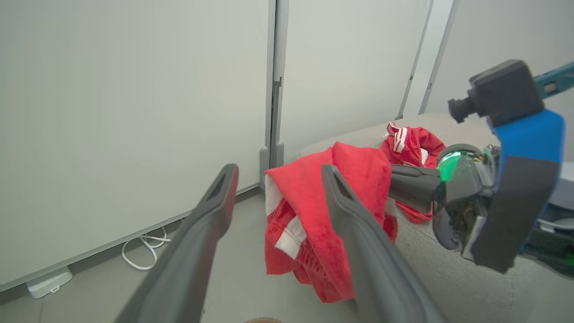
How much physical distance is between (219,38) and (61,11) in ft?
1.065

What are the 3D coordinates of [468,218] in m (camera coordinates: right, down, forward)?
(0.103, 0.036, 0.120)

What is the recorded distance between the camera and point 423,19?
1.196 meters

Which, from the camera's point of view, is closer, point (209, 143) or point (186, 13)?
point (186, 13)

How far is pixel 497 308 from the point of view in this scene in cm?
29.6

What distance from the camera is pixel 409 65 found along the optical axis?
1.307m

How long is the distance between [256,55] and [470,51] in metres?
1.138

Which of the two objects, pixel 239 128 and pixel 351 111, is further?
pixel 351 111

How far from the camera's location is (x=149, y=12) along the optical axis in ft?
1.556

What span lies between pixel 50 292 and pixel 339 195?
86.9cm

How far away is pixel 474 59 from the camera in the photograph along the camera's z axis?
1.082 meters

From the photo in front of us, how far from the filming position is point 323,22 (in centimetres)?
79.1

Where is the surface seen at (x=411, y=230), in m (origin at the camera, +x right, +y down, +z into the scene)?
(0.220, 0.135, 0.381)

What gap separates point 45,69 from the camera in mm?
401

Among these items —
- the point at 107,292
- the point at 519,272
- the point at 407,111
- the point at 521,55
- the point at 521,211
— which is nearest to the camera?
the point at 521,211

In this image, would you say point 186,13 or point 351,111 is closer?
point 186,13

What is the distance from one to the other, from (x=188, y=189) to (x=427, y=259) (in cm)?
66.1

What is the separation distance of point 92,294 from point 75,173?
0.332m

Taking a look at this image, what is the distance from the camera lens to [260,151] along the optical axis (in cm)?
85.2

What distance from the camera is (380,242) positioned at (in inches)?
2.51

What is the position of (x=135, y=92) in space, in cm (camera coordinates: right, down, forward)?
(-36.5, -14.9, 51.7)

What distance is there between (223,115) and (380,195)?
0.625 meters

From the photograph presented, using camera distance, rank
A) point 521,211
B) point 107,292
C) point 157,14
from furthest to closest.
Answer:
point 107,292 → point 157,14 → point 521,211
